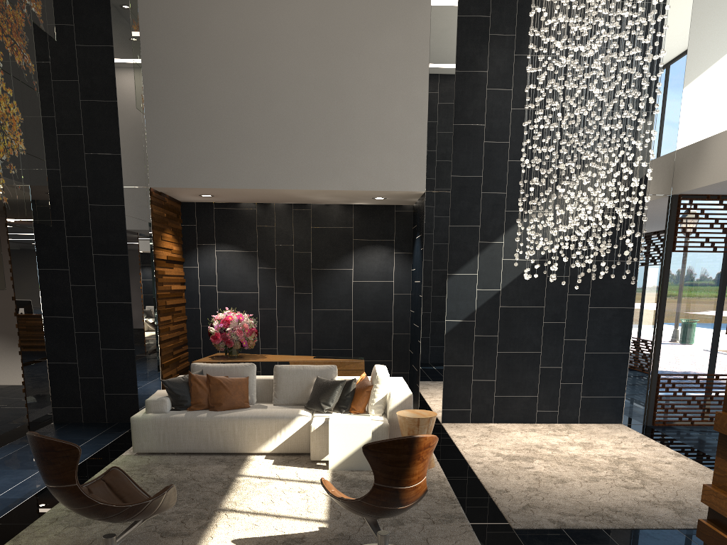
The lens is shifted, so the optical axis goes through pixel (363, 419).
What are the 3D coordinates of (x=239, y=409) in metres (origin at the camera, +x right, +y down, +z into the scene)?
(-1.31, -0.11, 6.47)

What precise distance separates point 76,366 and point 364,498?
5.42 m

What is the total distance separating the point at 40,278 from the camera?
7.28 metres

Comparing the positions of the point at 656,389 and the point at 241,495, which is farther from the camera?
the point at 656,389

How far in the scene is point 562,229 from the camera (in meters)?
6.26

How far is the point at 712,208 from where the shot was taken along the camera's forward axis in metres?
7.31

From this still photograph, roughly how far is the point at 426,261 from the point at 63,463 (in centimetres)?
514

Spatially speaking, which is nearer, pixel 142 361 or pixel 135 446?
pixel 135 446

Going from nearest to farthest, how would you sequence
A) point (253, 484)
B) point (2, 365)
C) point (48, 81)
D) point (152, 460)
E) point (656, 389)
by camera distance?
point (253, 484)
point (152, 460)
point (48, 81)
point (656, 389)
point (2, 365)

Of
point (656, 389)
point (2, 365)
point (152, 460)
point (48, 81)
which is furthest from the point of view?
point (2, 365)

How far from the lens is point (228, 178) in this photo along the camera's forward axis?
7.10 meters

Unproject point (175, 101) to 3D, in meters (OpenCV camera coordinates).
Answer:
(-2.13, -3.58, 6.90)

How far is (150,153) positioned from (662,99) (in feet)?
19.4

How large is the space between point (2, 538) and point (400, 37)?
6.40 m

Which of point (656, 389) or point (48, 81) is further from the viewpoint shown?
point (656, 389)

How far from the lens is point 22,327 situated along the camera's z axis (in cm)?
740

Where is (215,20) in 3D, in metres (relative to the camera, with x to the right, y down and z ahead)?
(-1.63, -4.39, 6.74)

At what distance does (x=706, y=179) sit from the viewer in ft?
21.6

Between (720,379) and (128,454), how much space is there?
7.07 m

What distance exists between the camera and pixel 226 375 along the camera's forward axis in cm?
666

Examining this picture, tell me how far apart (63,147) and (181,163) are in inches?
52.4

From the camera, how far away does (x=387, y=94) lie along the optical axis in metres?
6.95

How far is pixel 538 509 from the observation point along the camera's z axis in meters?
4.85
